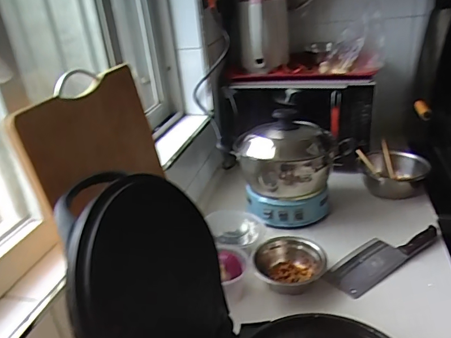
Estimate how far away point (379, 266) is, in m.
0.852
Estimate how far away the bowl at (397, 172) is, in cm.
112.3
